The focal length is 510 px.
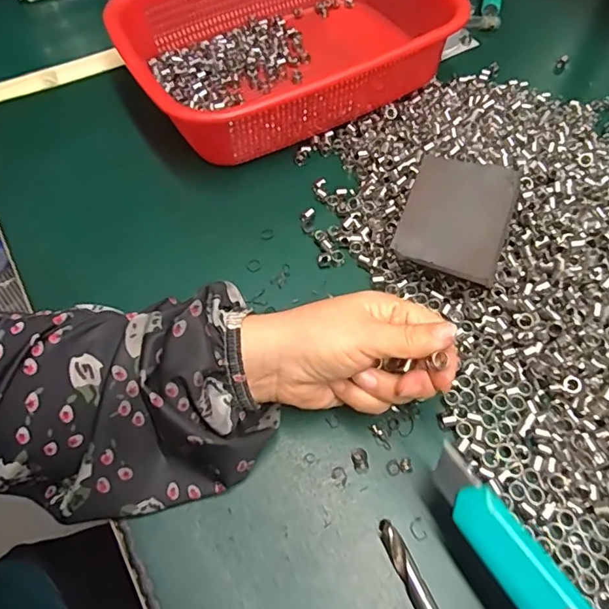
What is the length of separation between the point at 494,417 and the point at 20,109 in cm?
49.2

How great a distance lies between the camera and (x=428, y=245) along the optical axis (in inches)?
13.34

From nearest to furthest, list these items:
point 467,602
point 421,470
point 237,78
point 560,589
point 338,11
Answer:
point 560,589 < point 467,602 < point 421,470 < point 237,78 < point 338,11

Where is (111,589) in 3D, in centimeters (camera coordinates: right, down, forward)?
(-15.4, 22.8, 44.3)

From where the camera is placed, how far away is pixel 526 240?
347 millimetres

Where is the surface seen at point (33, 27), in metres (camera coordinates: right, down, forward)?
(-0.326, -0.337, 0.624)

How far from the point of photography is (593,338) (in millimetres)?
319

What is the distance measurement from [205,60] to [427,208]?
0.28 meters

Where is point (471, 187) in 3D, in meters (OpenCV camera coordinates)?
(0.115, -0.080, 0.341)

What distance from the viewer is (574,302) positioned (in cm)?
32.6

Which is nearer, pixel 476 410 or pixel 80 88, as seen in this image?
pixel 476 410

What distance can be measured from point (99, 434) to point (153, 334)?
58mm

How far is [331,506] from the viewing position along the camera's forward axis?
300 millimetres

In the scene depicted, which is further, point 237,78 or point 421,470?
point 237,78

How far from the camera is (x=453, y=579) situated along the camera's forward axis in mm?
280

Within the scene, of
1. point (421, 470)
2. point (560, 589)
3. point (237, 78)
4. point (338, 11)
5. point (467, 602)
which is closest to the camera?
point (560, 589)

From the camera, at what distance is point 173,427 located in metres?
0.28

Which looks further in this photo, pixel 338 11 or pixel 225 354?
pixel 338 11

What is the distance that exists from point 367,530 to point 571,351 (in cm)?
16.8

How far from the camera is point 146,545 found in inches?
11.51

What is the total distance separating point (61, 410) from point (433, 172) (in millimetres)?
273

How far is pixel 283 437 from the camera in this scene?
1.049 ft

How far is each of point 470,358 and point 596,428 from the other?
0.279 feet
